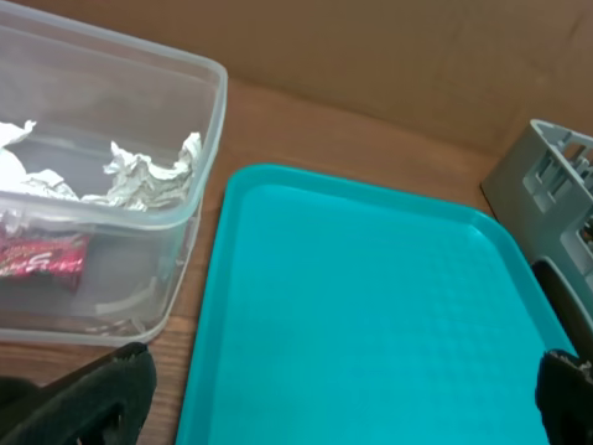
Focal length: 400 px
Relative to the camera, the tray at 378,326 sits at a depth of 30.6 cm.
In this image, the tray at 378,326 sits on the gripper's right.
